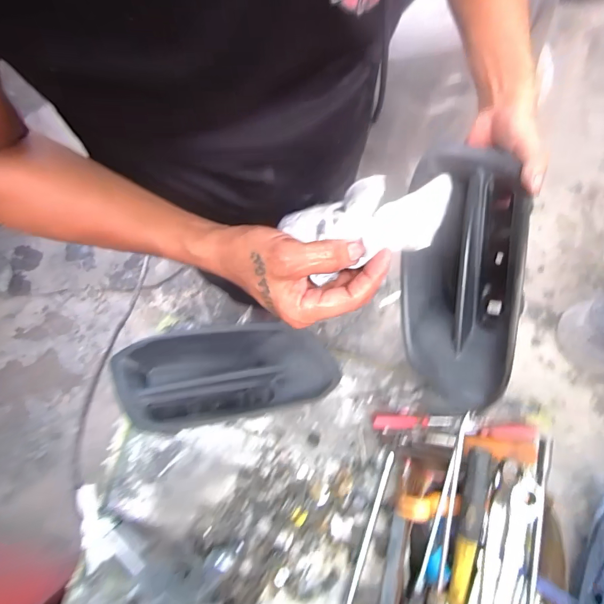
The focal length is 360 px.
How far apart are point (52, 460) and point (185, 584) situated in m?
1.066

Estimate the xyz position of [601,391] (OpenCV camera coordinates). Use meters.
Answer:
(1.091, 0.328, 1.310)

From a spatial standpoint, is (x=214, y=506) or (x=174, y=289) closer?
(x=214, y=506)

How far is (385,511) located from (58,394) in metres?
1.177

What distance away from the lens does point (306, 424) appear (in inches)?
20.93

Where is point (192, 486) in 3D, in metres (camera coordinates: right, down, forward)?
(-0.154, 0.261, 0.506)

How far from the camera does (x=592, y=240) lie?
1.452m

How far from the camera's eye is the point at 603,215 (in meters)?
1.463

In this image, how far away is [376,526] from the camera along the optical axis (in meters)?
0.501

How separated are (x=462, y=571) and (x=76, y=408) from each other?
1259mm

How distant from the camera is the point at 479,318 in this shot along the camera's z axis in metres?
0.432

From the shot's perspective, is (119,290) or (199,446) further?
(119,290)

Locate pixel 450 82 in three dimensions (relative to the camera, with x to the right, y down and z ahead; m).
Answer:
(0.454, -0.673, 1.101)

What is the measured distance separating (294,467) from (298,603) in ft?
0.554

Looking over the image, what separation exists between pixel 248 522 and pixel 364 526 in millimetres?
161

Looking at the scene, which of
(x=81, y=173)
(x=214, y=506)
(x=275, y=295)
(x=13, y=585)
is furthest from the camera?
(x=13, y=585)

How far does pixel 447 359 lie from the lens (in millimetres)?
414

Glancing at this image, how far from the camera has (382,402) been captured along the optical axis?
542 millimetres

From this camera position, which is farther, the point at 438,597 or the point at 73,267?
the point at 73,267

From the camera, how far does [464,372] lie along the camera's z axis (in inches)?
15.89

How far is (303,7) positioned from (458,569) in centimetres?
55.0

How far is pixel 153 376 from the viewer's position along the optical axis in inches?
19.27

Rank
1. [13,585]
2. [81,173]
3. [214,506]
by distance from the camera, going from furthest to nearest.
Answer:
[13,585] → [214,506] → [81,173]
